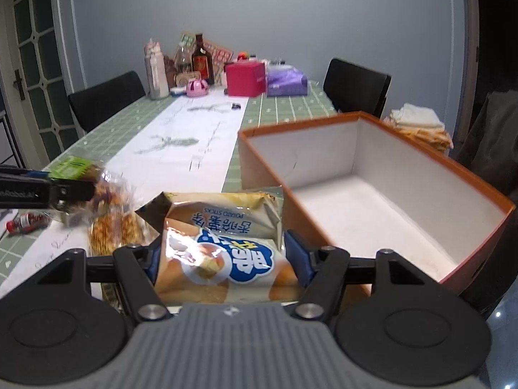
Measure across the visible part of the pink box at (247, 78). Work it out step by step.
Physical size ≈ 14.6 cm
Endpoints: (226, 80), (265, 77)
Size in the image = √((265 − 226)² + (80 − 77)²) = 39 px
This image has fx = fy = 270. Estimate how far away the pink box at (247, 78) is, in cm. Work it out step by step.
Depth = focal length × physical size ÷ size in the image = 270 × 14.6 ÷ 39 = 101.1 cm
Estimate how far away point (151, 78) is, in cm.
103.5
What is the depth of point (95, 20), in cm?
115.9
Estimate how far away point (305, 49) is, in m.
1.12
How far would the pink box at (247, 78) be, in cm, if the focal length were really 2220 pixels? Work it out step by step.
Depth = focal length × physical size ÷ size in the image = 2220 × 14.6 ÷ 39 = 831.1 cm
